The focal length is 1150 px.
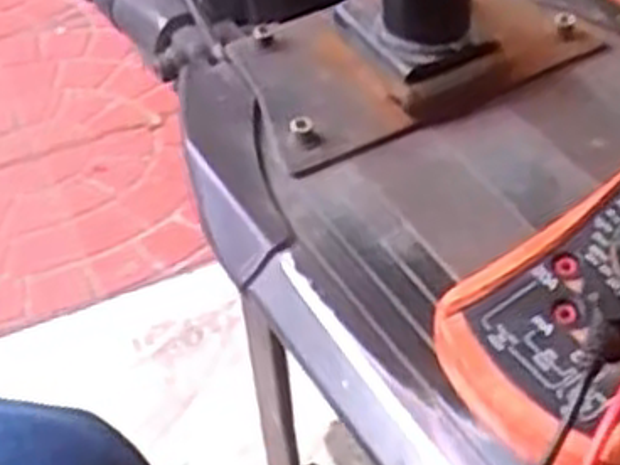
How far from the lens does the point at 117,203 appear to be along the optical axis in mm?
1132

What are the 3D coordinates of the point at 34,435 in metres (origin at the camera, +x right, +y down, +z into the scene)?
(-0.087, 0.064, 0.375)

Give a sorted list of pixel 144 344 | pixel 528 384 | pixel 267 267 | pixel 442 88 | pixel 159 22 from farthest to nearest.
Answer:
pixel 144 344
pixel 159 22
pixel 442 88
pixel 267 267
pixel 528 384

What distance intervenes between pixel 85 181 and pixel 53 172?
3.9 centimetres

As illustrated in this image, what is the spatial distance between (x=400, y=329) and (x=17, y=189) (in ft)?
2.71

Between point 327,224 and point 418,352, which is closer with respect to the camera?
point 418,352

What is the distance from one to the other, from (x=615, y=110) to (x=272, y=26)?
6.20 inches

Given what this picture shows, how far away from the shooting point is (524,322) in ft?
1.16

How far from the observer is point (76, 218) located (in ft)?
3.68

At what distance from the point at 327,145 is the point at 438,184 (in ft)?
0.16

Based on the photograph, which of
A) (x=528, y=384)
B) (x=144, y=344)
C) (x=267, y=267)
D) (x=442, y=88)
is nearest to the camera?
(x=528, y=384)

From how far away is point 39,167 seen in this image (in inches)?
46.60

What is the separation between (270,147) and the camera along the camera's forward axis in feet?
1.53

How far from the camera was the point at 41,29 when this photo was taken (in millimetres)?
1397

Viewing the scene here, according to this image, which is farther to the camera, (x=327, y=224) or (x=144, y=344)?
(x=144, y=344)

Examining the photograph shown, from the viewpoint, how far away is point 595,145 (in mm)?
468

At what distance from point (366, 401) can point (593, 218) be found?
0.10m

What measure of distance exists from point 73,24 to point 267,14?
0.91 meters

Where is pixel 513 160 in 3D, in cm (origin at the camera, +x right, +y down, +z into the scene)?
(8.2, -2.9, 45.7)

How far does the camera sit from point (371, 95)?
482 millimetres

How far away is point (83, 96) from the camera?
127.5 centimetres

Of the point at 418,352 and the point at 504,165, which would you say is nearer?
the point at 418,352

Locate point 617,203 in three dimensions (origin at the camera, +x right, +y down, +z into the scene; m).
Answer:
(0.103, -0.010, 0.378)
